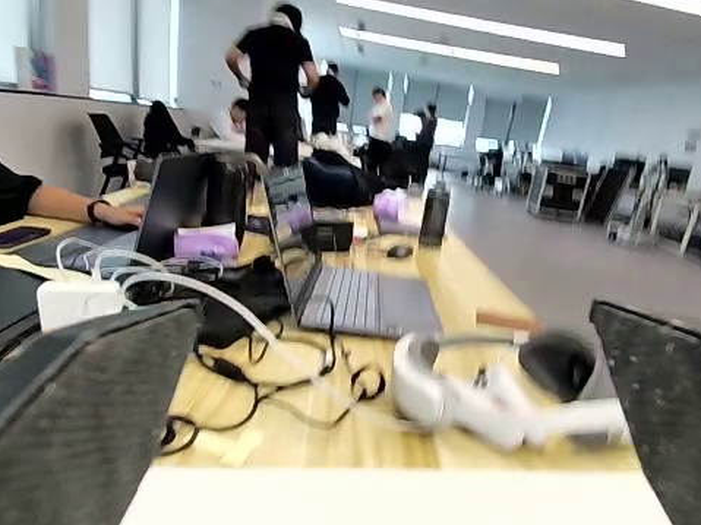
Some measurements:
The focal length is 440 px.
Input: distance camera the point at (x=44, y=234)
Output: around 107.3 centimeters
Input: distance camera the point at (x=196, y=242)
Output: around 98.5 centimeters
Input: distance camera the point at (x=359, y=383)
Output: around 58.3 centimeters
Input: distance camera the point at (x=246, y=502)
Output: around 38.4 centimeters
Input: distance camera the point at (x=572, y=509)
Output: around 38.3 centimeters
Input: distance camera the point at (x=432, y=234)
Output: around 137.3 centimeters
